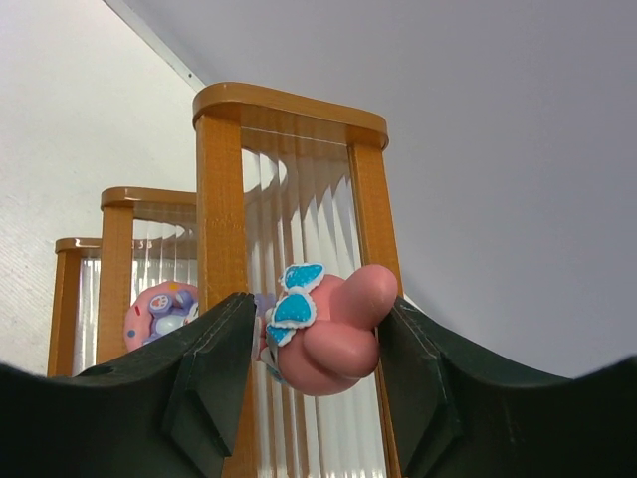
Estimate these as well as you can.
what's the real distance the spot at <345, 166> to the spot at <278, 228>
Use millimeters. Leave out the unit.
59

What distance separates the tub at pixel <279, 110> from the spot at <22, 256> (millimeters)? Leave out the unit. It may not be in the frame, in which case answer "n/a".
n/a

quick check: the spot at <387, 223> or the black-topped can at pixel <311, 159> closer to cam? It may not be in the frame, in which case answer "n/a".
n/a

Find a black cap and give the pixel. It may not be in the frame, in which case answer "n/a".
n/a

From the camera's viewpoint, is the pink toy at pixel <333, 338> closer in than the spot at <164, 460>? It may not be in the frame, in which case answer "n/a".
Nope.

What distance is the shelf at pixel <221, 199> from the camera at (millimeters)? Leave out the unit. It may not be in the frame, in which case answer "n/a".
176

